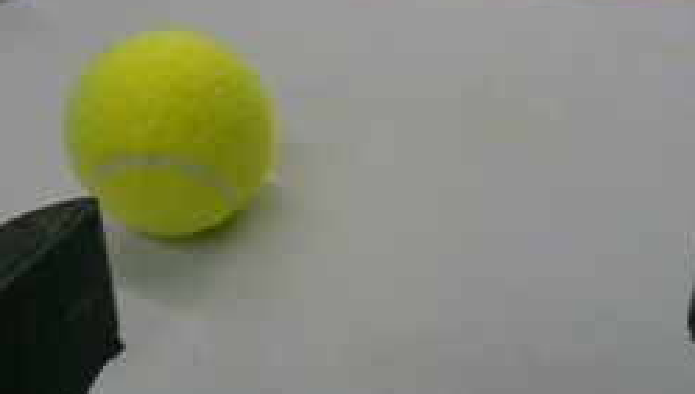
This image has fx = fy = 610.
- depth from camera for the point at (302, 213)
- About 219 mm.
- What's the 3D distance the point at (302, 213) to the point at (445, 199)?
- About 51 mm.
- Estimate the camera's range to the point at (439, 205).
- About 216 mm.
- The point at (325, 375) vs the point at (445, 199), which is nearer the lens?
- The point at (325, 375).
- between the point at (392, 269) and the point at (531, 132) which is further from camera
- The point at (531, 132).
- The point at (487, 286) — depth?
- About 181 mm.
